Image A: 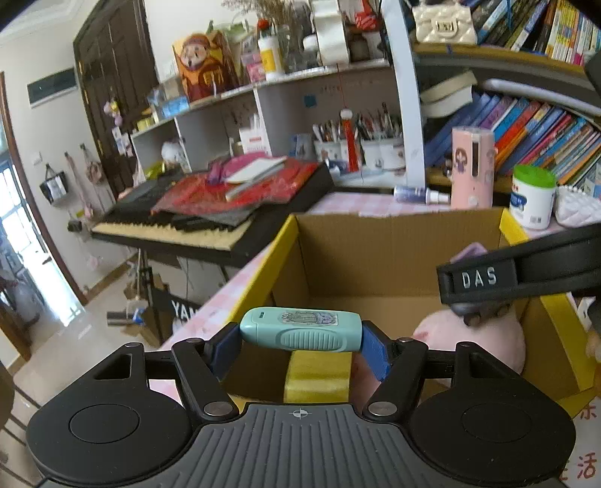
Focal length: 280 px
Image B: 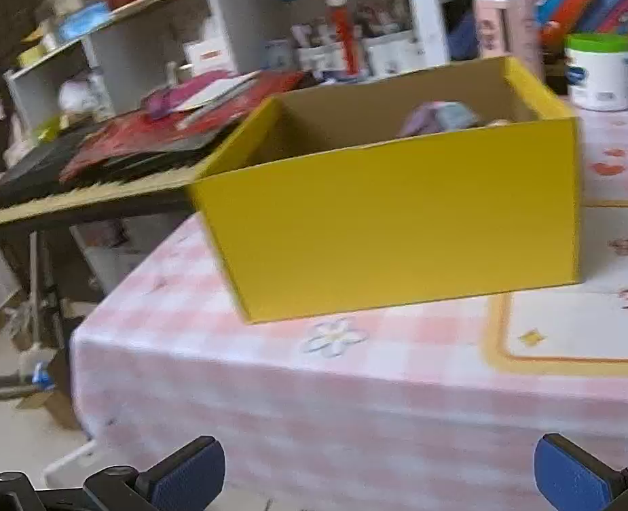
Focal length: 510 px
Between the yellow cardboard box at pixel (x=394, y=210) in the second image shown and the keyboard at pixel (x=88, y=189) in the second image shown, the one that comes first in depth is the yellow cardboard box.
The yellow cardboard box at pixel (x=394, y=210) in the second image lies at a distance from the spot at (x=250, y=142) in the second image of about 16.4 centimeters.
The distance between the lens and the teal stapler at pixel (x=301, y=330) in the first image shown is 13.8 centimeters.
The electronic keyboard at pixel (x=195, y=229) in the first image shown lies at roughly 59.1 centimeters from the camera.
